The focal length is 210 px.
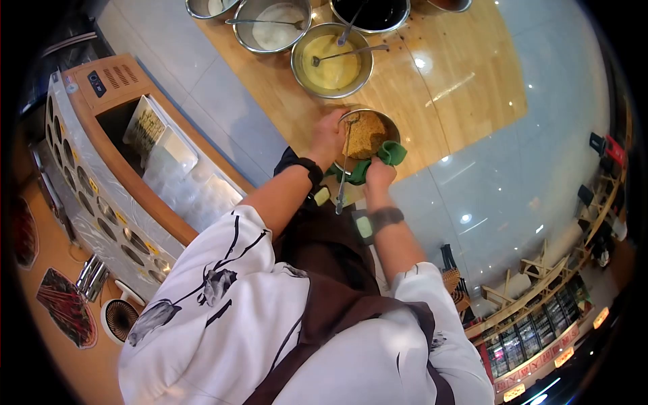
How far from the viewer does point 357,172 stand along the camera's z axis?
0.456m

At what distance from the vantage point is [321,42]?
1.217 ft

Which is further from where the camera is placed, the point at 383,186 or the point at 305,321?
the point at 383,186

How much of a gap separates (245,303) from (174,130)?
3.460ft

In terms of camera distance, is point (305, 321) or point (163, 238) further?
point (163, 238)

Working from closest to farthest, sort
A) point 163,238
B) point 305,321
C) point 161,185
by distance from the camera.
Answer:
point 305,321 < point 163,238 < point 161,185

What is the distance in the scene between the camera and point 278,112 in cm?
48.1

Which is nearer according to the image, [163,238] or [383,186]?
[383,186]

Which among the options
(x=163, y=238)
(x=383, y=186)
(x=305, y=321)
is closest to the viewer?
(x=305, y=321)

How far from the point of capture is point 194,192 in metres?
0.900

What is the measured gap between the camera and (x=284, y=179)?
32.8 centimetres

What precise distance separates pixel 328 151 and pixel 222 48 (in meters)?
0.392

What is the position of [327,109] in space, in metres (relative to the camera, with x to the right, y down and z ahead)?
(0.003, -0.212, 0.479)

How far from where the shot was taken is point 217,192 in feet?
3.204

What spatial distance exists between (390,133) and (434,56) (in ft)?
0.810

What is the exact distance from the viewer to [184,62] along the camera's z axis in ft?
2.646

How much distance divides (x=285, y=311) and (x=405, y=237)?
25.4 cm

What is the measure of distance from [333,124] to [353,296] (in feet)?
0.998

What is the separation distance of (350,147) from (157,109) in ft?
3.327

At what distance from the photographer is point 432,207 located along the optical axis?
137.9 cm

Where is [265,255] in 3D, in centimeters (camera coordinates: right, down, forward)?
(-7.6, 7.4, 24.5)

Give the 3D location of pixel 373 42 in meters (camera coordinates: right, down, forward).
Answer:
(0.112, -0.361, 0.383)

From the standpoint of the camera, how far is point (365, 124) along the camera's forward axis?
495 millimetres
